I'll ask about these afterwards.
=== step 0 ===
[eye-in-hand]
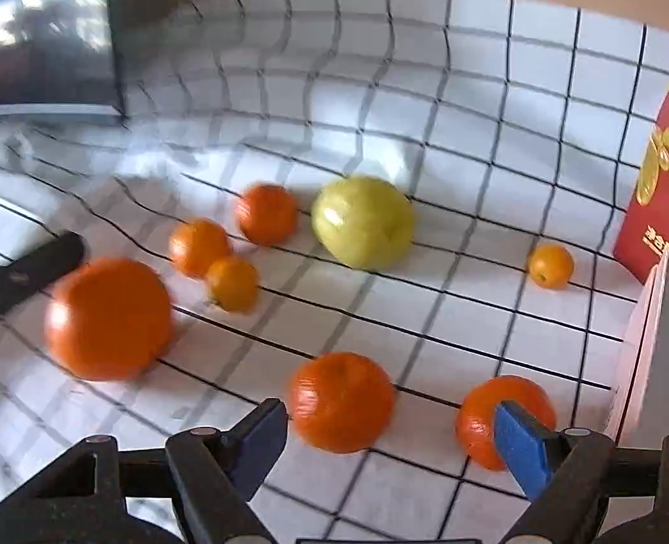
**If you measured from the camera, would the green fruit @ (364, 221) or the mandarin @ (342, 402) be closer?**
the mandarin

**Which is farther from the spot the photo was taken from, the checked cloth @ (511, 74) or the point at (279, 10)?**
the point at (279, 10)

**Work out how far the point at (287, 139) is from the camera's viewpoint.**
14.6 inches

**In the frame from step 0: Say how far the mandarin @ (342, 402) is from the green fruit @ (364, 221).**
4.8 inches

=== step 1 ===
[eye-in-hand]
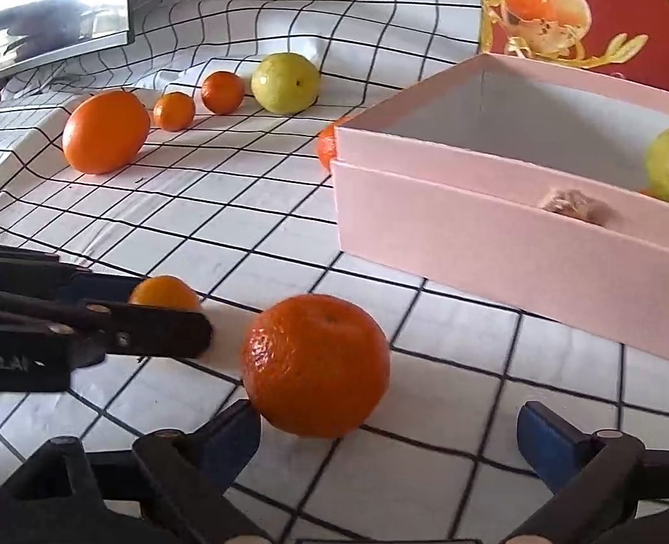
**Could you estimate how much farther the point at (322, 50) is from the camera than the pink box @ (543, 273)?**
10.2 inches

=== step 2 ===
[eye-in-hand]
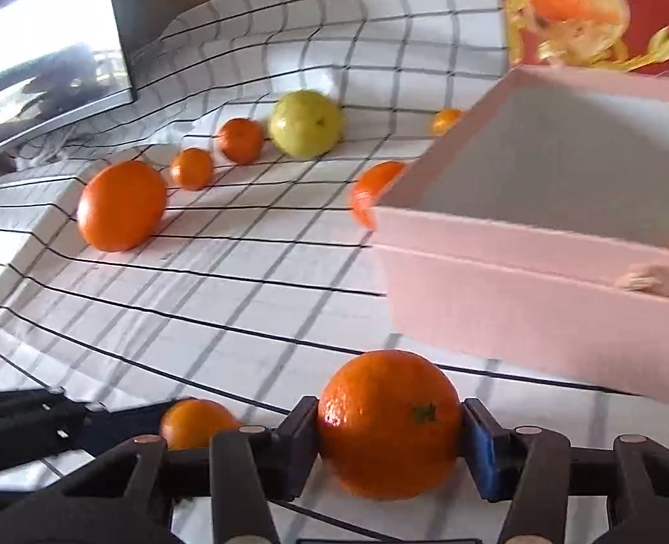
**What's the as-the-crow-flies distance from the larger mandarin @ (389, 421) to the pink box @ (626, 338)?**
3.6 inches

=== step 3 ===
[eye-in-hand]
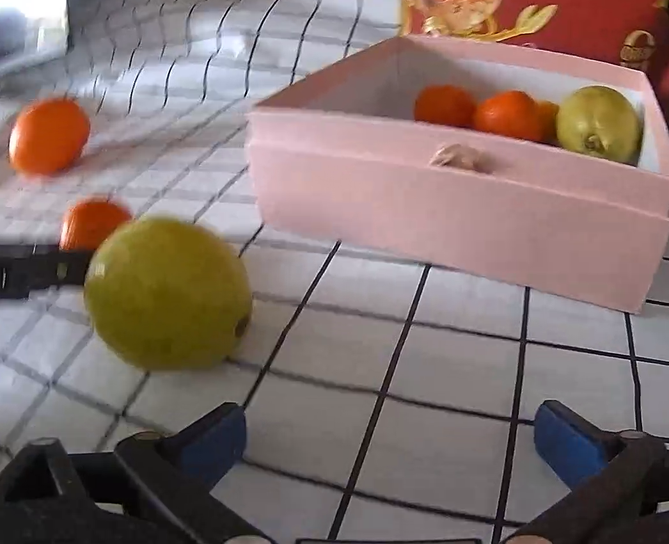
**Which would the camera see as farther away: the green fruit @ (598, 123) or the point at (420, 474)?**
the green fruit @ (598, 123)

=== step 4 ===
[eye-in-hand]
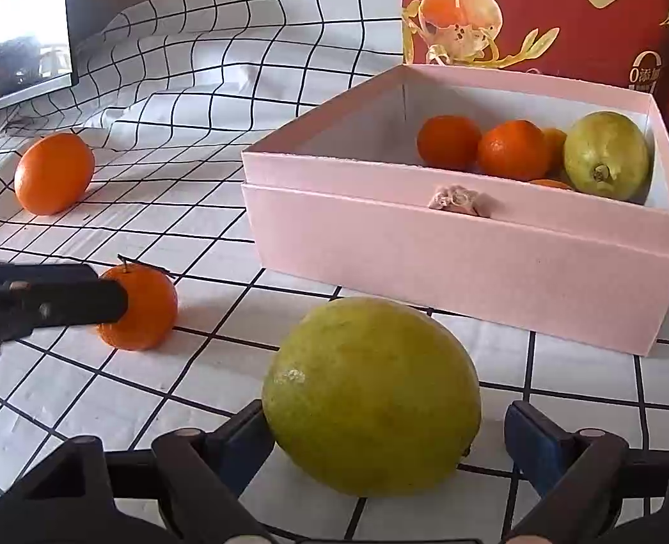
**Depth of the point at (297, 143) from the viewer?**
10.1 inches

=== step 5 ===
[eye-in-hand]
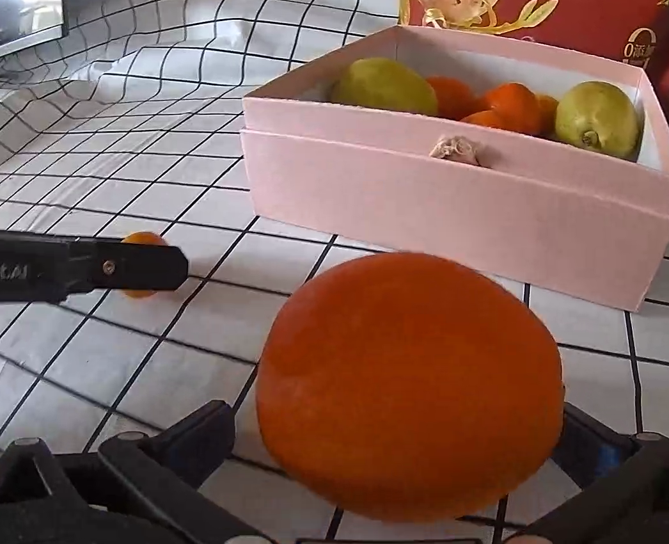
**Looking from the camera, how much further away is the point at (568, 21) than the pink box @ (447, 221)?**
3.4 inches

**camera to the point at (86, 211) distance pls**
11.3 inches

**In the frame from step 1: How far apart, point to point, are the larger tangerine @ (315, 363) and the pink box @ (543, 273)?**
4.3 inches

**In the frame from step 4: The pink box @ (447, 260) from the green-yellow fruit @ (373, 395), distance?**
4.1 inches

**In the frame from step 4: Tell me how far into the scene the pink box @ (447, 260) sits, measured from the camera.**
7.7 inches

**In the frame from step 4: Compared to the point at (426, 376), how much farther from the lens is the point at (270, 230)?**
5.3 inches

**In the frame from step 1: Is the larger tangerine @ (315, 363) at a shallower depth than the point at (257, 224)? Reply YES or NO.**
YES

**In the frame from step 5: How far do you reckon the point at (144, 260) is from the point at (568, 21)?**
12.8 inches

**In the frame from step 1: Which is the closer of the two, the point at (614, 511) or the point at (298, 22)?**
the point at (614, 511)

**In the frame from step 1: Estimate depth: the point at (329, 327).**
5.0 inches

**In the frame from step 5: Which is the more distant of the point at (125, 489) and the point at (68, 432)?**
the point at (68, 432)

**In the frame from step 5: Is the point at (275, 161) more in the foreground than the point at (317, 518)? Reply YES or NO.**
NO

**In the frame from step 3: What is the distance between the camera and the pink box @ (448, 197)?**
7.7 inches

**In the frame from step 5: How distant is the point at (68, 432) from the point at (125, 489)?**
4.4 inches

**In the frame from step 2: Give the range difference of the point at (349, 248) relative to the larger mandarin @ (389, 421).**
6.8 inches

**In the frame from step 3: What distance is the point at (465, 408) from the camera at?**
6.2 inches

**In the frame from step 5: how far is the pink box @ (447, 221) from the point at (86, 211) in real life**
9.2 inches

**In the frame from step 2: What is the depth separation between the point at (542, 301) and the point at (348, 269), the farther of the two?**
4.6 inches

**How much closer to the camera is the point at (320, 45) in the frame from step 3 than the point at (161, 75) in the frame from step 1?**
3.2 inches

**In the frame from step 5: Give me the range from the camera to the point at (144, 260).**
6.9 inches

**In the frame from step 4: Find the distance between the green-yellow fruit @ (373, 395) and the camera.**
4.1 inches

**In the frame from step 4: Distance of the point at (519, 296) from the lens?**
7.3 inches

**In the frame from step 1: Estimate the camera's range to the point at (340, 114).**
16.8 inches

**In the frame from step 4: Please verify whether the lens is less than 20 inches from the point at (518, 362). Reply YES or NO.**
YES

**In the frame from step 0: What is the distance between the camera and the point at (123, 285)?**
9.6 inches

